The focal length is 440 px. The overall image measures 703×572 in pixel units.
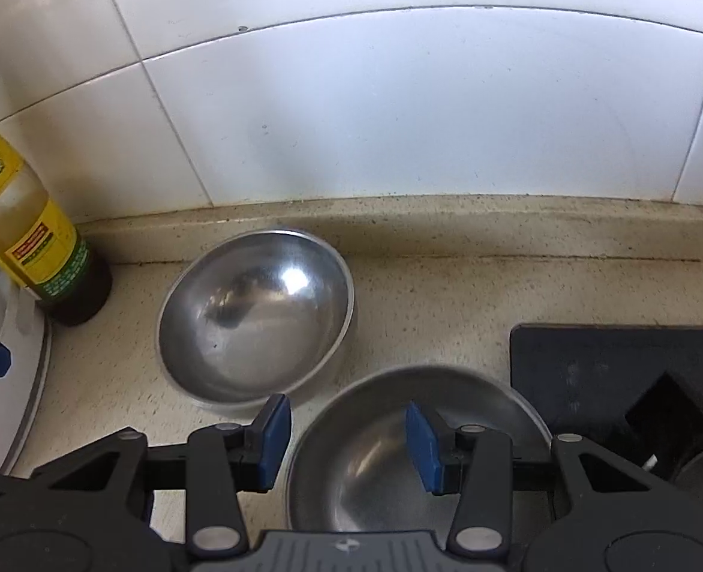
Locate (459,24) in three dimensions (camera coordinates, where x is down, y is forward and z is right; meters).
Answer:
(-0.129, 0.188, 0.053)

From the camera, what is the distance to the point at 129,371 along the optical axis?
29.4 centimetres

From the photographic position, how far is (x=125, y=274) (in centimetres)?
35.7

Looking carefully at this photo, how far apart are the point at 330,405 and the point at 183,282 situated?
0.432ft

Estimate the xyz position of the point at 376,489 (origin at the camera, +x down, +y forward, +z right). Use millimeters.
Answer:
(94, 191, 12)

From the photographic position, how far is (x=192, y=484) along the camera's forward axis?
0.226 ft

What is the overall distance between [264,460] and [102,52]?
0.26 meters

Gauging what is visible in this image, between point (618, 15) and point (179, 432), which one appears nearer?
point (618, 15)

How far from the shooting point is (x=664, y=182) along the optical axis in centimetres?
23.4

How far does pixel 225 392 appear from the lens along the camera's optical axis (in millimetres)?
235

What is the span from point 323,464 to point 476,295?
0.504 feet

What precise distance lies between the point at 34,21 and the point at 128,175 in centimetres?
14.1

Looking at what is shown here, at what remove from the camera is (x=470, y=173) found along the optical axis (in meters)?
0.26

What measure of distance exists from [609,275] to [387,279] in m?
0.16

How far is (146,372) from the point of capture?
0.29 m

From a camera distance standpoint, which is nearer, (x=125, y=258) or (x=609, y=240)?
(x=609, y=240)

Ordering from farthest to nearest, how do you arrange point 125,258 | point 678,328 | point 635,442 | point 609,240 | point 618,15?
point 125,258, point 609,240, point 678,328, point 635,442, point 618,15

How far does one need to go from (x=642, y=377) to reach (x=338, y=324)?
18.3 cm

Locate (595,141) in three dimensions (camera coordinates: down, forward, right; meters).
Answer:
(-0.086, 0.226, 0.144)

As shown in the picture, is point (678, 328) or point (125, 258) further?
point (125, 258)

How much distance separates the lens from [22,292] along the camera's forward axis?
0.30 metres

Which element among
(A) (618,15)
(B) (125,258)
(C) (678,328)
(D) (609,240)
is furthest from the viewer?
(B) (125,258)

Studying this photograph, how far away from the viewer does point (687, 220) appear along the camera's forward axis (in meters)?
0.24
